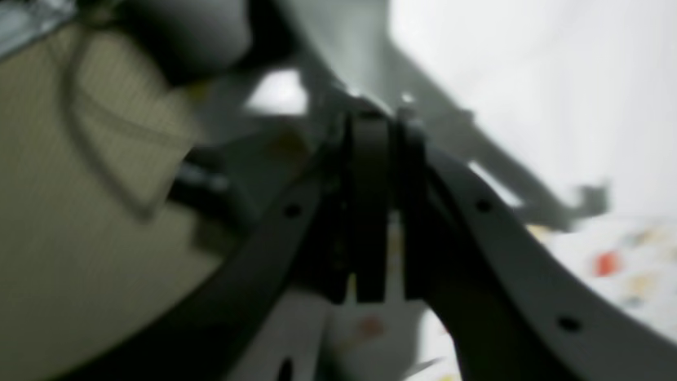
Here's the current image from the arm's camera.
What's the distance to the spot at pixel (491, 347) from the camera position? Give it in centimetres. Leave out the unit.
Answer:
6.8
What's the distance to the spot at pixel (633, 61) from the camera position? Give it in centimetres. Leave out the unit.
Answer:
13.5
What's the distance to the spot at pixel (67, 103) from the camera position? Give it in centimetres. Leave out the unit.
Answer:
76.7
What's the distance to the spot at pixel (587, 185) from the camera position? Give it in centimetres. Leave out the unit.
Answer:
15.2
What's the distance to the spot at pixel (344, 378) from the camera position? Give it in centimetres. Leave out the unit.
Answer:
16.8
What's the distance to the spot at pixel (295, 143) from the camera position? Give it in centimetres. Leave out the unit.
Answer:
12.9
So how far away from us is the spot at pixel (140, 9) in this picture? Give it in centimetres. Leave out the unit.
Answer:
11.1
